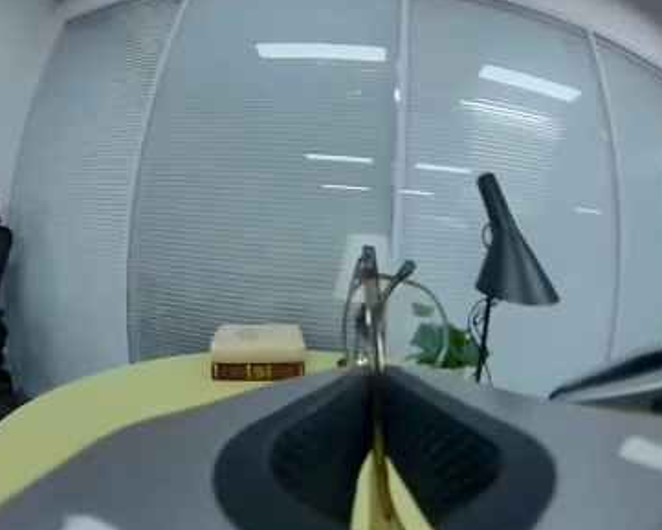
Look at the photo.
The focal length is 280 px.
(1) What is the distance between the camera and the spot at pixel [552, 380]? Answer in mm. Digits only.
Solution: 940
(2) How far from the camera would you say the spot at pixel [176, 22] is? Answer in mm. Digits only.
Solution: 989
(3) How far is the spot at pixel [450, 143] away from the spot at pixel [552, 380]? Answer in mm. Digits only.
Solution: 1102
